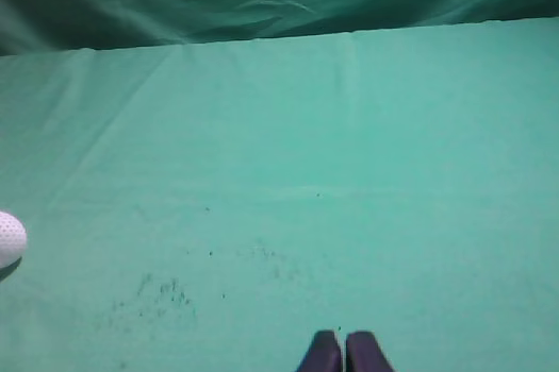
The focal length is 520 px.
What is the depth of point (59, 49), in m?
0.748
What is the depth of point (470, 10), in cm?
67.8
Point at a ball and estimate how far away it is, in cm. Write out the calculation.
Location: (13, 232)
Edge pixels: (13, 217), (13, 263)
Apparent size = 263 - 217 = 46 px
Physical size ≈ 3.1 cm
Depth = focal length · physical size / apparent size = 520 · 3.1 / 46 = 35.0 cm
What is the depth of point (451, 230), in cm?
35.2
